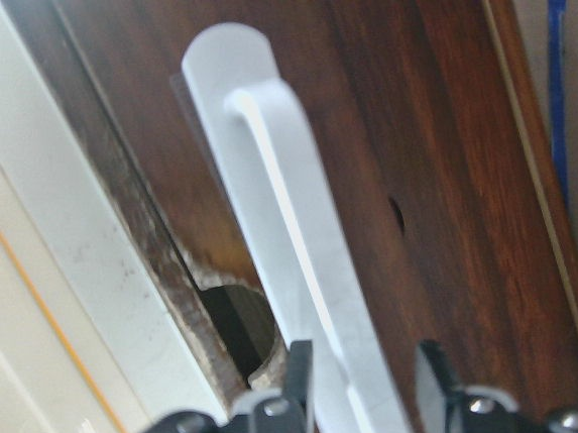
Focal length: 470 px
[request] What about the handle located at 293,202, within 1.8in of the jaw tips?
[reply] no
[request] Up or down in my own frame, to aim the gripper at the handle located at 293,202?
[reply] up
